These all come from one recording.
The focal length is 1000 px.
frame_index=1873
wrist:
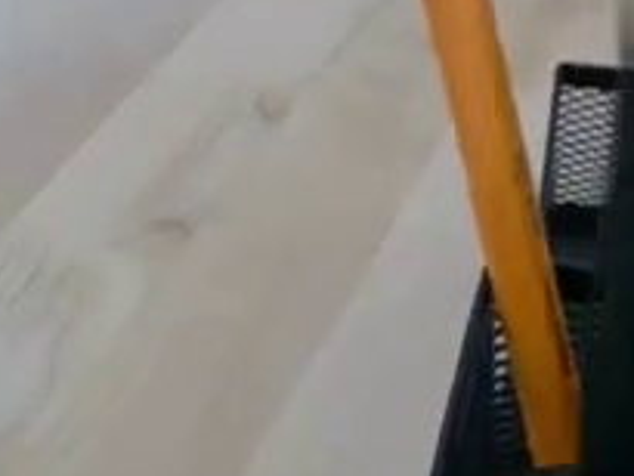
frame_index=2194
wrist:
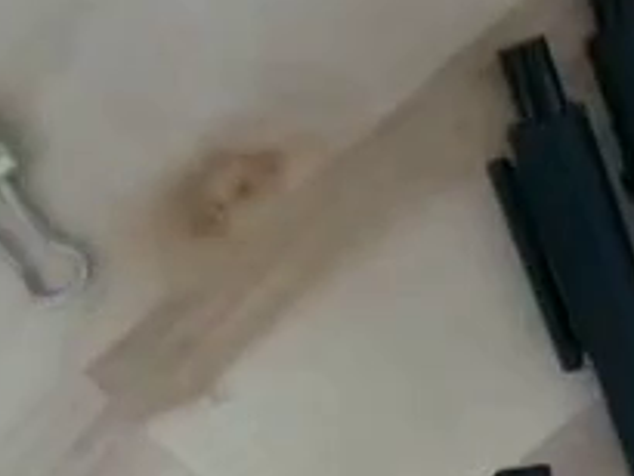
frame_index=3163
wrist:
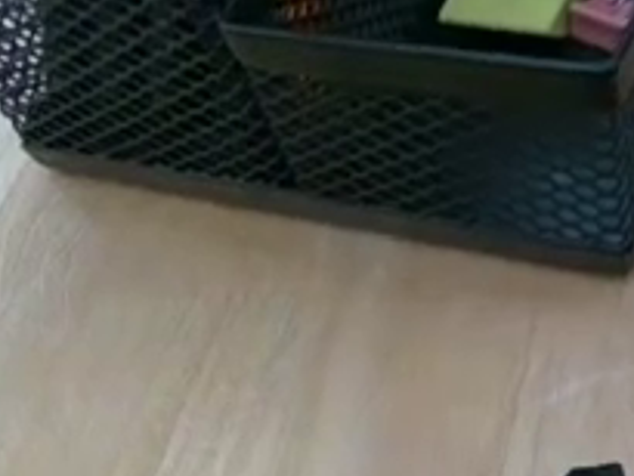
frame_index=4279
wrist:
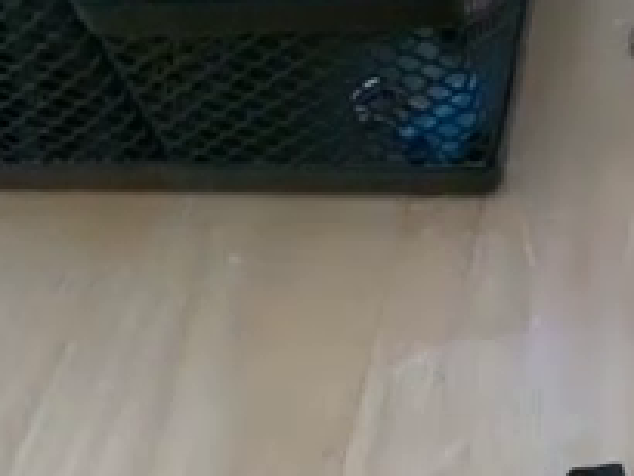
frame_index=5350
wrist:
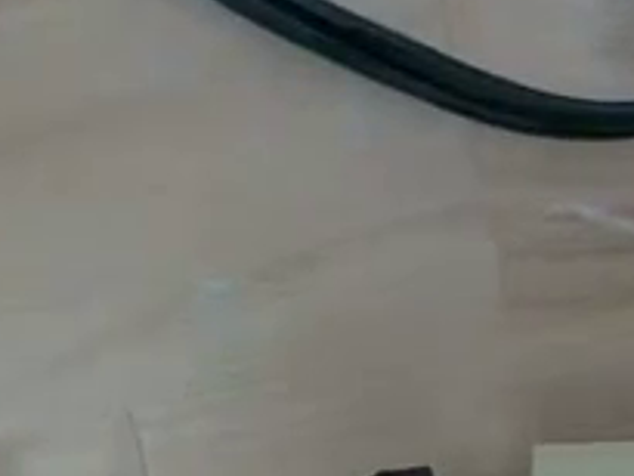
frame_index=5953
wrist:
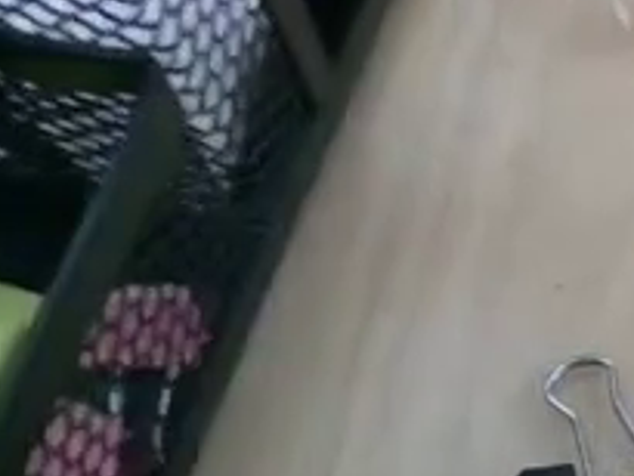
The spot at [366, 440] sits 11.4 cm from the camera.
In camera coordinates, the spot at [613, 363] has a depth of 10.9 cm.
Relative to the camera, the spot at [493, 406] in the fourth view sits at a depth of 13.2 cm.
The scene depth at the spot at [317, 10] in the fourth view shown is 14.2 cm.
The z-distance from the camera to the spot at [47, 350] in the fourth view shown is 16.2 cm.
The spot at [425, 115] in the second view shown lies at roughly 12.9 cm from the camera.
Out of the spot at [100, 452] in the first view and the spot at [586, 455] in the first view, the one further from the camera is the spot at [100, 452] in the first view.
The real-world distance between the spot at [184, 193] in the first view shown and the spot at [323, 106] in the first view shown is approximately 5.0 cm.
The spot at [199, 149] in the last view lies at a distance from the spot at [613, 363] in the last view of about 5.2 cm.
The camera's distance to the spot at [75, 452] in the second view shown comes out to 14.7 cm.
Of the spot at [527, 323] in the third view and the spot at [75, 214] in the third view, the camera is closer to the spot at [527, 323] in the third view.
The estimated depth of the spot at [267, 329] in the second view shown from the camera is 13.9 cm.
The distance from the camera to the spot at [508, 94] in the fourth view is 16.2 cm.
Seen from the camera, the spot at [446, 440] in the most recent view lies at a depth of 11.1 cm.
